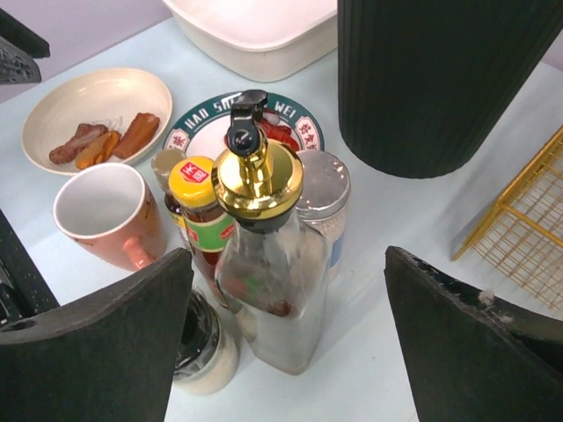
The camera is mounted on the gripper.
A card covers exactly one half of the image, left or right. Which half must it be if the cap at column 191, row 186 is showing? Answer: Right
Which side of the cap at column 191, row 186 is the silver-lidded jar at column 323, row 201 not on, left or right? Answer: Left
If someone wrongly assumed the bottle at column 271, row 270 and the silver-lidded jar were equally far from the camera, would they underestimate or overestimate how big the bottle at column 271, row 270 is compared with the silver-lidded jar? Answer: Overestimate
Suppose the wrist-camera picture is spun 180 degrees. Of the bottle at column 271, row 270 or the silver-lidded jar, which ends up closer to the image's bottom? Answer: The silver-lidded jar
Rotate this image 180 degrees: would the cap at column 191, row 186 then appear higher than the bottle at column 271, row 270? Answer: No
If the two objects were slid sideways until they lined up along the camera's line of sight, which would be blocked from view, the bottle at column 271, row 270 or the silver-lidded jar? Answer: The silver-lidded jar
